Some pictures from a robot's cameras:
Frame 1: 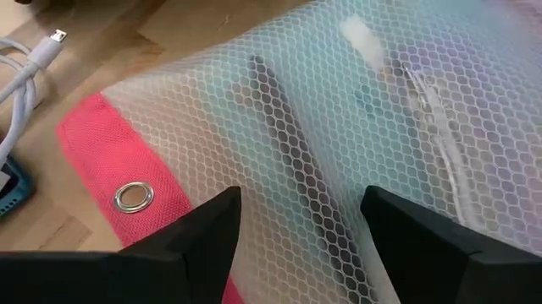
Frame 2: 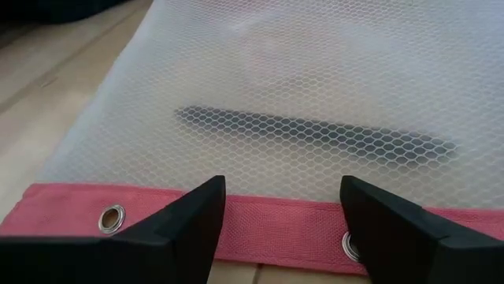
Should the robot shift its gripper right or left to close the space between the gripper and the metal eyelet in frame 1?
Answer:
Left
